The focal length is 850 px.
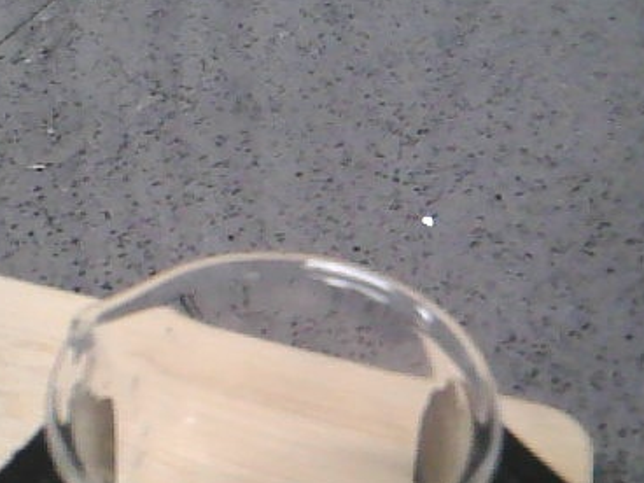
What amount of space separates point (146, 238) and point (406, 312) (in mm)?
140

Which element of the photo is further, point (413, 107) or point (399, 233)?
point (413, 107)

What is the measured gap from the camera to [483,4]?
352 mm

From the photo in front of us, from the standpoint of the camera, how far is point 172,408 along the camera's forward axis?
0.401 feet

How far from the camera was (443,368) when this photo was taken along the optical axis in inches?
4.25

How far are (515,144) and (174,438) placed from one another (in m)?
0.182

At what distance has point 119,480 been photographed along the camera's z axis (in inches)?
4.59

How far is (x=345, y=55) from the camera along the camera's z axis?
0.318 meters

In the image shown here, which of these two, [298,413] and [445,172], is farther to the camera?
[445,172]

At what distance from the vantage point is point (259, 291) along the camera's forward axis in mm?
113

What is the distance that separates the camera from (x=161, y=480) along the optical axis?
0.125 metres

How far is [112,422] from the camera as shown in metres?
0.109

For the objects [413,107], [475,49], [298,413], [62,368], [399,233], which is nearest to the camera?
[62,368]

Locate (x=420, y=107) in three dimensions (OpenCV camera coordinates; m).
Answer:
(0.033, -0.045, 0.291)

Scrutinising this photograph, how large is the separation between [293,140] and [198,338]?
16.5 centimetres

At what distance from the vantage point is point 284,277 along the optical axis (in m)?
0.113

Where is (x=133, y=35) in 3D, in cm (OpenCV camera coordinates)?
(-7.3, -8.0, 32.7)

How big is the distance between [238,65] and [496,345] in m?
0.153

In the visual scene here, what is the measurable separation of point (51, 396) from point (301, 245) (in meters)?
0.139

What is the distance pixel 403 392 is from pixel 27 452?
4.9cm

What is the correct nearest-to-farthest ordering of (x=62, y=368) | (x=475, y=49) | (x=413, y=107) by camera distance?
(x=62, y=368)
(x=413, y=107)
(x=475, y=49)

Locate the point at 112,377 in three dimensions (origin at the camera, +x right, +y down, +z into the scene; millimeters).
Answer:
(-27, 17, 108)

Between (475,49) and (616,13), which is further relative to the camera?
(616,13)
